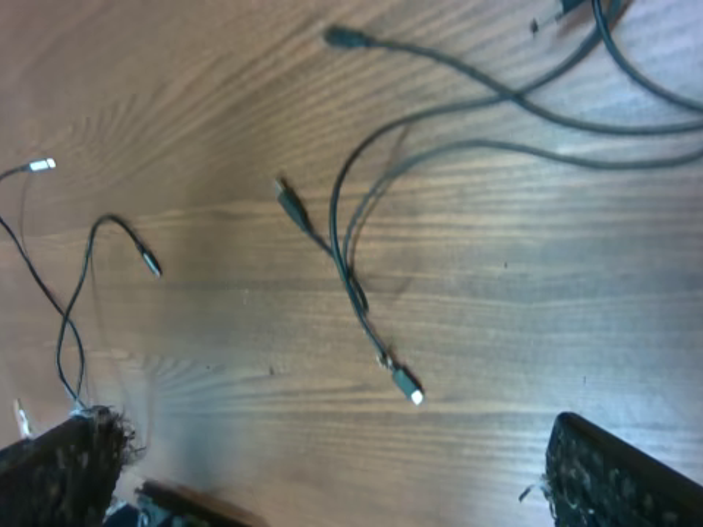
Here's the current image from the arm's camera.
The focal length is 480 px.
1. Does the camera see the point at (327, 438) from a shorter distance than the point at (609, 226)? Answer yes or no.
No.
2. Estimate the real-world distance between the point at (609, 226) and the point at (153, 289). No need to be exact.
46 cm.
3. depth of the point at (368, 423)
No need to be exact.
40 cm.
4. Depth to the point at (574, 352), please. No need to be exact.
29 cm.
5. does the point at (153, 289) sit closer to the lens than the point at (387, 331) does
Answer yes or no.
No.
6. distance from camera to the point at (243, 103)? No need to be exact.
39 cm.
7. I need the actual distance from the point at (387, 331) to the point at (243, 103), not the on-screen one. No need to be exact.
22 cm.
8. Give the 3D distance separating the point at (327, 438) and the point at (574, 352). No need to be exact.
24 cm.
